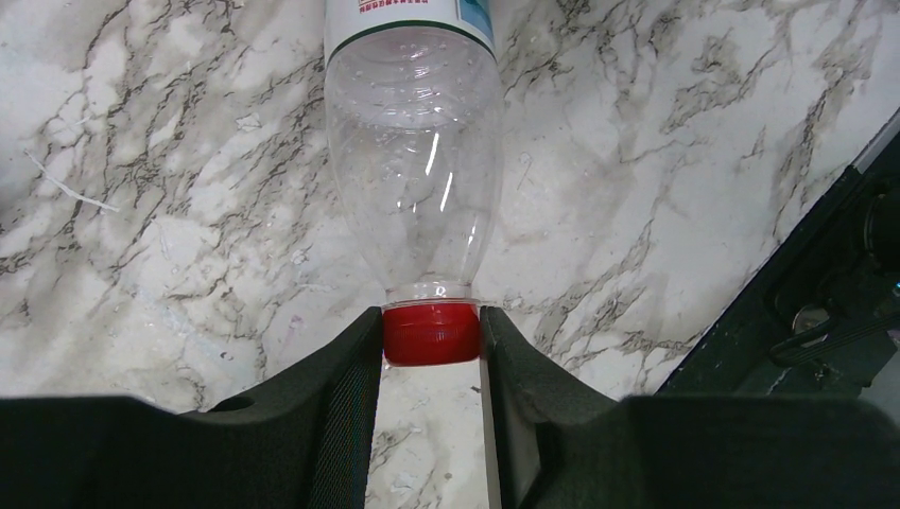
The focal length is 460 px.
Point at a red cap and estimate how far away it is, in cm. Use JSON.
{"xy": [432, 331], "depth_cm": 13.1}
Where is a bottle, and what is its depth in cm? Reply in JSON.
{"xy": [414, 94], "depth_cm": 14.2}
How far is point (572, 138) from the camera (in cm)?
25.7
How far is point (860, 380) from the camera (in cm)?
31.9
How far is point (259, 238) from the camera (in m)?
0.226
